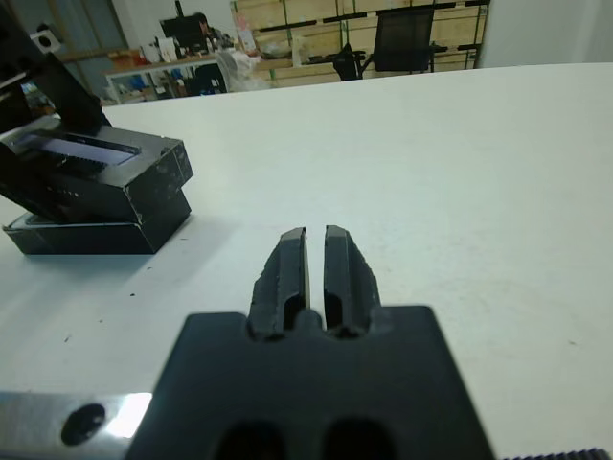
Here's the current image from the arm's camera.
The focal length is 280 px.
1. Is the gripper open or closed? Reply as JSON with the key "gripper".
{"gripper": "closed"}
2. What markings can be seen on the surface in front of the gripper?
It has a few small dark specks scattered on it.
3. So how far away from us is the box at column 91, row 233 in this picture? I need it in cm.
17.1 centimeters
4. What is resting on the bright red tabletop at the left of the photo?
The tabletop is white, not red, and a dark, box-like object rests on it at the left.
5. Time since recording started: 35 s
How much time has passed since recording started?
35 seconds
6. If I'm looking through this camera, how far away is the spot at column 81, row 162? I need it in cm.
16.2 centimeters
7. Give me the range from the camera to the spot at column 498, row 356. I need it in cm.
9.9 centimeters
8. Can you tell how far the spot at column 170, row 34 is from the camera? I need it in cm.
351.7 centimeters
